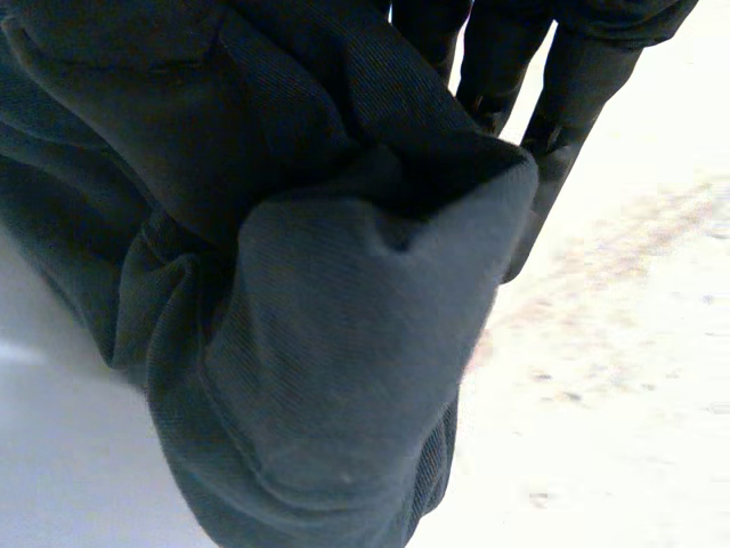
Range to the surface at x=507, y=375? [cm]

57.4 cm

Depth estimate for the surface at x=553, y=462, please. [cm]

52.2 cm

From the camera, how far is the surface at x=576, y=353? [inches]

21.6 in

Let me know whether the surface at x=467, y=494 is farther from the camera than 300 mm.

Yes

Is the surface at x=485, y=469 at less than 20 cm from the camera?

No

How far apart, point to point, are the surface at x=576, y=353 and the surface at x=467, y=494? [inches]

8.5 in

